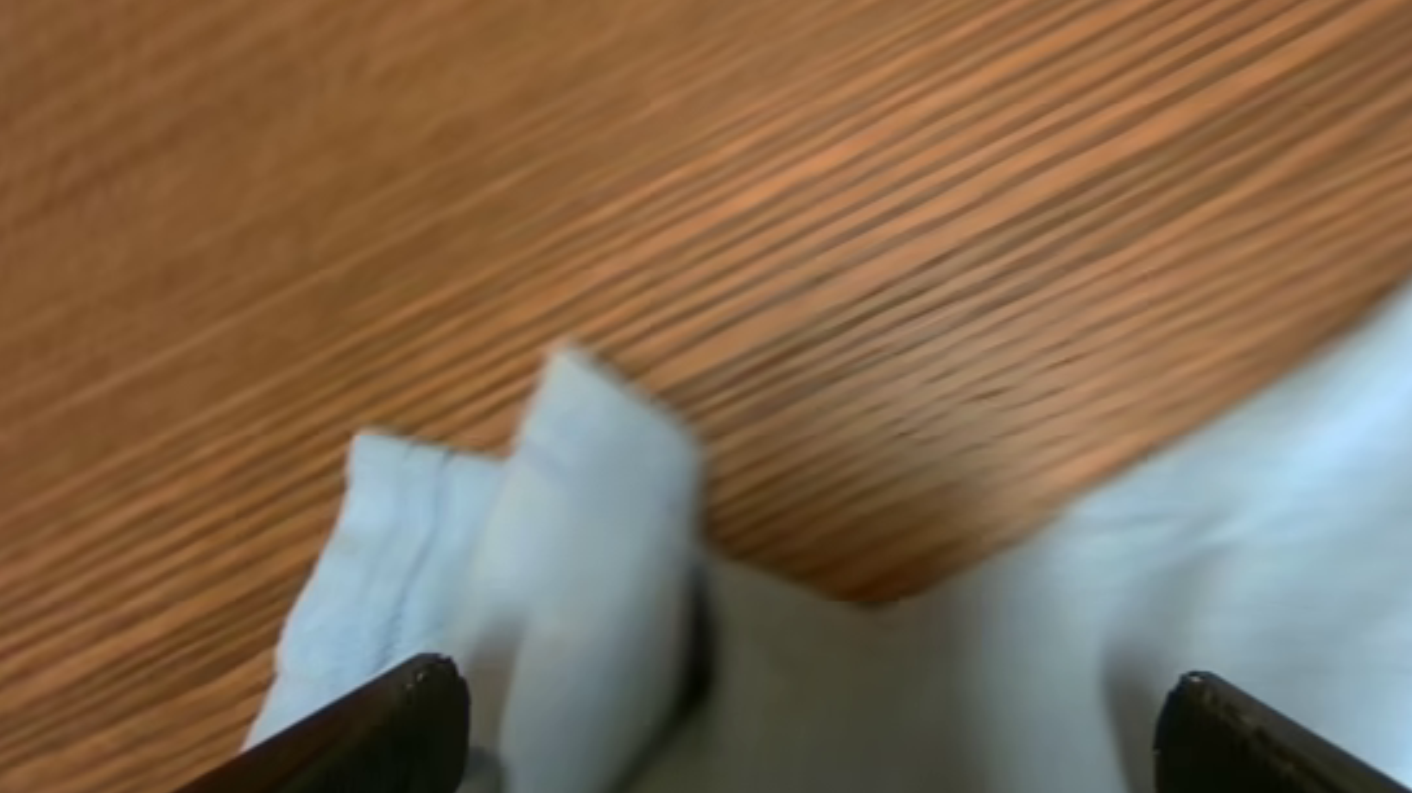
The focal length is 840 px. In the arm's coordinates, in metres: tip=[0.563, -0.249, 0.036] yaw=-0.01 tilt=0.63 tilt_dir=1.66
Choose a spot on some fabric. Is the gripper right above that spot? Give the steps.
Fabric: at (1371, 550)
Where the gripper would land: (829, 665)
Offset right in the picture ≈ 0.082 m
Offset up in the picture ≈ 0.018 m
Picture right, in the arm's axes = (cos(yaw), sin(yaw)) = (cos(-0.01), sin(-0.01)) = (1.000, -0.010)
Picture up, in the arm's axes = (-sin(yaw), cos(yaw)) = (0.010, 1.000)
Move = offset right * picture right + offset up * picture up = 0.082 * (1.000, -0.010) + 0.018 * (0.010, 1.000) = (0.082, 0.017) m
Goal = tip + move = (0.563, -0.249) + (0.082, 0.017) = (0.645, -0.232) m
Length of the move = sqrt(0.082^2 + 0.017^2) = 0.084 m
Lined up (within 0.02 m)? 0.084 >= 0.02, so no
